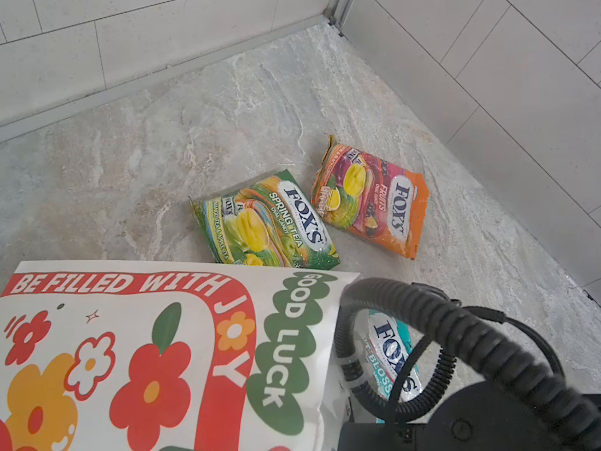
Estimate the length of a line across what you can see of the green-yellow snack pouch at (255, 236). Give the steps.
True span ≈ 13.9 cm
Edges: (212, 252), (317, 215)
Span in the image = √((317 - 212)² + (252 - 215)²) = 111 px
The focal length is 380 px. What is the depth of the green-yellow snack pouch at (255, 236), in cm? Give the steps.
Distance = focal length × true span / span in the image = 380 × 13.9 / 111 = 47.6 cm
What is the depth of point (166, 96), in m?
0.522
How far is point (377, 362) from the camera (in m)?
0.415
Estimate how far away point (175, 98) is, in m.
0.526
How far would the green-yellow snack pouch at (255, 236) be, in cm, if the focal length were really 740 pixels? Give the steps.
Distance = focal length × true span / span in the image = 740 × 13.9 / 111 = 92.7 cm
